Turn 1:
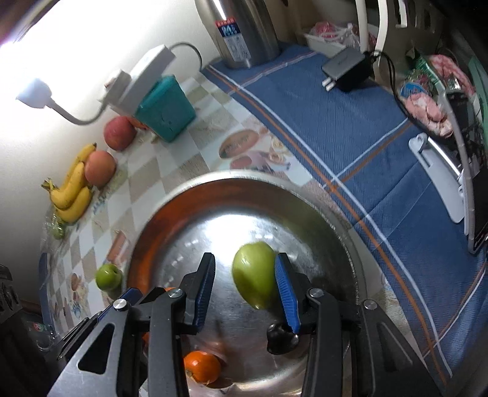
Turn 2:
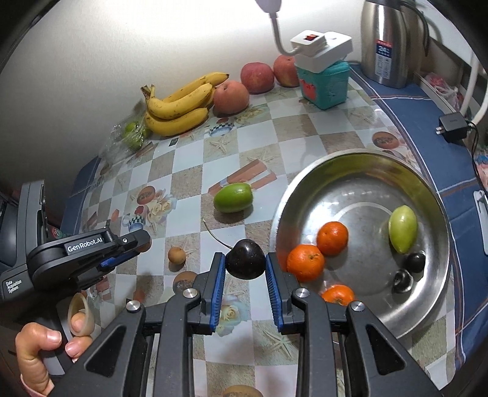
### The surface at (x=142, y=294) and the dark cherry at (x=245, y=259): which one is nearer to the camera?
The dark cherry at (x=245, y=259) sits closer.

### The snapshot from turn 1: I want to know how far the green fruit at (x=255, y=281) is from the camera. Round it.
That's 13 cm.

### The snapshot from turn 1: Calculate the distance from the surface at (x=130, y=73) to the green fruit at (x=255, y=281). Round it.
About 30 cm, straight-line.

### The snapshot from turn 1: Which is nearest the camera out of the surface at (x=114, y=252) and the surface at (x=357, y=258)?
The closer one is the surface at (x=357, y=258).

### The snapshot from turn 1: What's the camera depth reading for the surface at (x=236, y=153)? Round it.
The camera is 21 cm from the surface at (x=236, y=153).

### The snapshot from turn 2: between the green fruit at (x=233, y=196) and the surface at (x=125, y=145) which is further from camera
The surface at (x=125, y=145) is more distant.

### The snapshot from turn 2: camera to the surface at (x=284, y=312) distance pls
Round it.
I'd estimate 7 cm.

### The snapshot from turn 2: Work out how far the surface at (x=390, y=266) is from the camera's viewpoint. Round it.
16 cm or so.

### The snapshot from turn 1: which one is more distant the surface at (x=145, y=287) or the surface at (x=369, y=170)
The surface at (x=145, y=287), by depth.

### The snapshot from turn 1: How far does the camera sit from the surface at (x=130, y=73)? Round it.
I'd say 17 cm.

